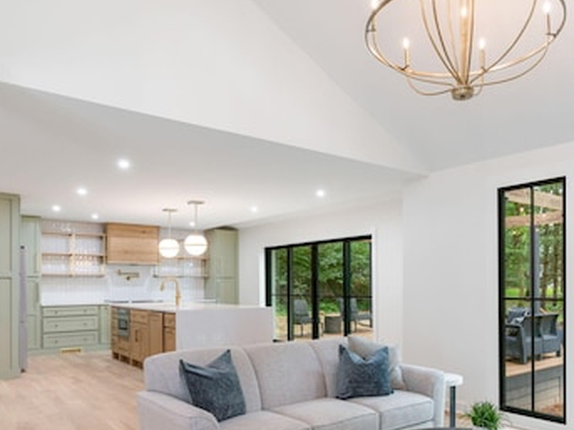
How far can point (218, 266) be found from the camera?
34.7 ft

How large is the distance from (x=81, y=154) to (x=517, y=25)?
3.83 metres

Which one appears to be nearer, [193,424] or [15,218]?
[193,424]

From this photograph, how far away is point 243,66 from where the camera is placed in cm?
428

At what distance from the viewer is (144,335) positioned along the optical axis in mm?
7328

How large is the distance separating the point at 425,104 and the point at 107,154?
2.90 metres

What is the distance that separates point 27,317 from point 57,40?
6038mm

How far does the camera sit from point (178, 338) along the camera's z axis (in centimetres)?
604

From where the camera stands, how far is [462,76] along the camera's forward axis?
222 centimetres

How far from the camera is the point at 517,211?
466 cm

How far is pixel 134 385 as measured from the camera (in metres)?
6.35

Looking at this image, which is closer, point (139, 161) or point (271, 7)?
point (271, 7)

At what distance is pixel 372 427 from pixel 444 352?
6.59ft

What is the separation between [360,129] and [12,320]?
512cm

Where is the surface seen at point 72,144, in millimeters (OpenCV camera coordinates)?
(-1753, -563, 4689)

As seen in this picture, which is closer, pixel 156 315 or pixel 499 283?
pixel 499 283

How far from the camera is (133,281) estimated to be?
10.5m

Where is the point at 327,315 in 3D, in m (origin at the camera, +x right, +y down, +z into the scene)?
(0.68, 1.66, 8.25)

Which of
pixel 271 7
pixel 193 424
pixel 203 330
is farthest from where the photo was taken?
pixel 203 330

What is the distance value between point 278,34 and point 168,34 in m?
0.97

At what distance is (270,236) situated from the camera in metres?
9.71

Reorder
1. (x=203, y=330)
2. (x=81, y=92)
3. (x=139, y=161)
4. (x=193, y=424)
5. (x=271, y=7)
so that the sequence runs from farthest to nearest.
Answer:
(x=203, y=330), (x=139, y=161), (x=271, y=7), (x=81, y=92), (x=193, y=424)

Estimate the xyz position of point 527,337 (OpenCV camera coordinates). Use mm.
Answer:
(2267, 1144, 4436)
